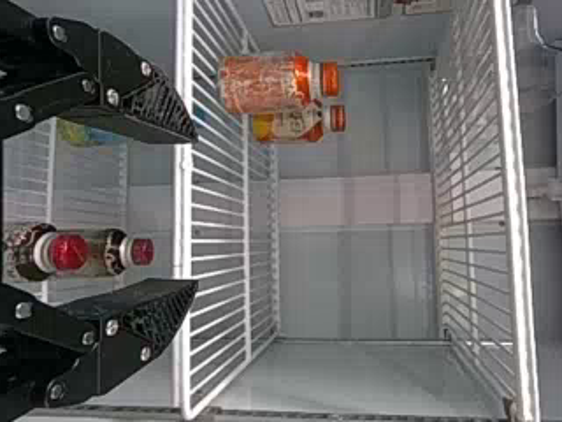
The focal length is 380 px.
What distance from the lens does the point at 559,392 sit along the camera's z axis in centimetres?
36.3

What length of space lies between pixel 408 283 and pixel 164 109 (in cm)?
57.3

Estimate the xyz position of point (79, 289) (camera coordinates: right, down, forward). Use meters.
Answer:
(-0.316, 0.124, 0.639)

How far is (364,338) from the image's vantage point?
0.646 m

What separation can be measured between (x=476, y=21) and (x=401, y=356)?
42.7 centimetres

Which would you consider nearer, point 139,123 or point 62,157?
point 139,123

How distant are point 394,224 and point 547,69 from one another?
1.087 feet

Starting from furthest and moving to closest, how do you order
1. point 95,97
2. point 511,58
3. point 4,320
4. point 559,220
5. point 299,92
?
point 559,220
point 299,92
point 511,58
point 95,97
point 4,320

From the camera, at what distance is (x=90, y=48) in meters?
0.122

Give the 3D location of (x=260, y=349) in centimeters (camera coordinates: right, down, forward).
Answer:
(-2.7, 19.4, 54.3)

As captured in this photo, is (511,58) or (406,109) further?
(406,109)

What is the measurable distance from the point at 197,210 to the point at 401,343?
0.415 m

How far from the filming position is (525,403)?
0.269 metres

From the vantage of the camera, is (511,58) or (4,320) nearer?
(4,320)

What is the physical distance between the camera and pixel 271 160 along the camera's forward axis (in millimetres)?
681

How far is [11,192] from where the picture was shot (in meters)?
0.516

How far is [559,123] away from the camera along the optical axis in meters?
0.556

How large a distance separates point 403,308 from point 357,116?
1.126 ft

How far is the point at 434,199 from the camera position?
0.614 m

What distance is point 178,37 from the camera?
0.360 m

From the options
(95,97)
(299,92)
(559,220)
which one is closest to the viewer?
(95,97)

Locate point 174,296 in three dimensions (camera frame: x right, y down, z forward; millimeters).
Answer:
(-41, 33, 154)

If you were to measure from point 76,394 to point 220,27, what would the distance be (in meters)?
0.471
